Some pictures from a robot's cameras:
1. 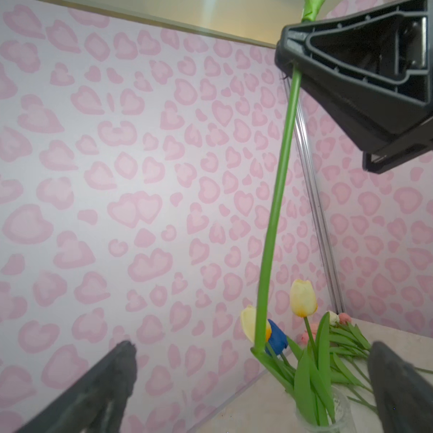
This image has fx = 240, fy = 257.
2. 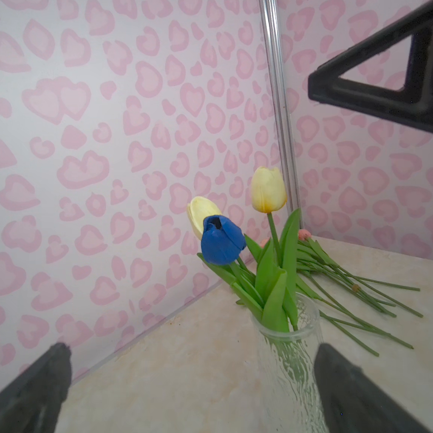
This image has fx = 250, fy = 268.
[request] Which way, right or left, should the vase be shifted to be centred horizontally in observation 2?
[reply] left
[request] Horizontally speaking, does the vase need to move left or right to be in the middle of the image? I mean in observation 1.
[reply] left
